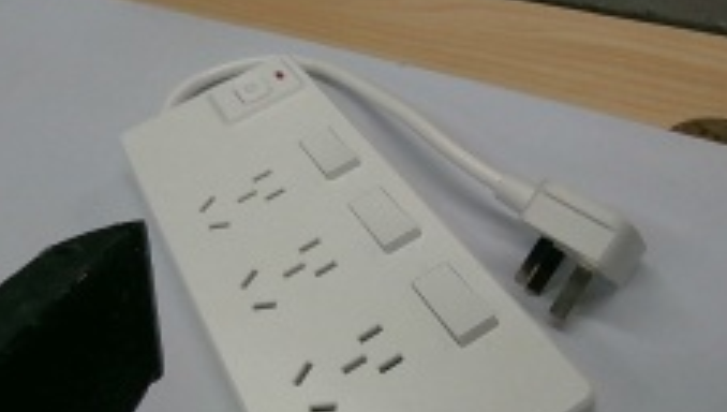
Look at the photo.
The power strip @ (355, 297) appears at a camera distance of 8.8 inches.
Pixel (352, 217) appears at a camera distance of 9.7 inches.
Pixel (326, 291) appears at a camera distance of 9.0 inches.
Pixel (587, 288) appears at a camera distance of 9.3 inches.
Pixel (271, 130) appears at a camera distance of 11.4 inches.
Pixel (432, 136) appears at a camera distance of 10.6 inches.
